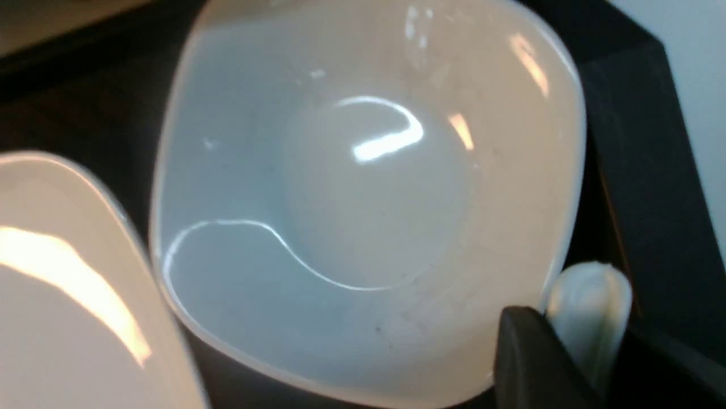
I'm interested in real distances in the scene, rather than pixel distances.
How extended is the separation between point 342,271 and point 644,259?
9.1 centimetres

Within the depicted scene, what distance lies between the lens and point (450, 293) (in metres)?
0.164

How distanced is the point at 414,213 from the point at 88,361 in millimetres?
129

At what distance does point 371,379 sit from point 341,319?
0.022 meters

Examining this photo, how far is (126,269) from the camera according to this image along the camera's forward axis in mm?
176

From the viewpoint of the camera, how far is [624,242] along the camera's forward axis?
0.478ft

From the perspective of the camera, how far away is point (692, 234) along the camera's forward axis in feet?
0.474

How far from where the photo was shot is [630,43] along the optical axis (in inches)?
5.86

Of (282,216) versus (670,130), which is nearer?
(670,130)

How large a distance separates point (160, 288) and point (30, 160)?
62 millimetres

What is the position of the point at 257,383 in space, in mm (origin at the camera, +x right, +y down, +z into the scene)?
(-41, 60, 182)

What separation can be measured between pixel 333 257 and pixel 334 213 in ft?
0.049

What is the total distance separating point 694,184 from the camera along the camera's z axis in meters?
0.144

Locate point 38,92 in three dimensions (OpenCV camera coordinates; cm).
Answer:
(-12.3, -4.4, 18.9)

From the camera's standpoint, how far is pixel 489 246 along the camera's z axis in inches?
6.30

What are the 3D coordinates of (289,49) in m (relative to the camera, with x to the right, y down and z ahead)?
(-0.026, -0.051, 0.161)

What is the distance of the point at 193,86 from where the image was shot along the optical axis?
6.39 inches

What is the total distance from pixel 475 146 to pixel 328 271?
0.064 metres

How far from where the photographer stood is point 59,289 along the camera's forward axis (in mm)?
185
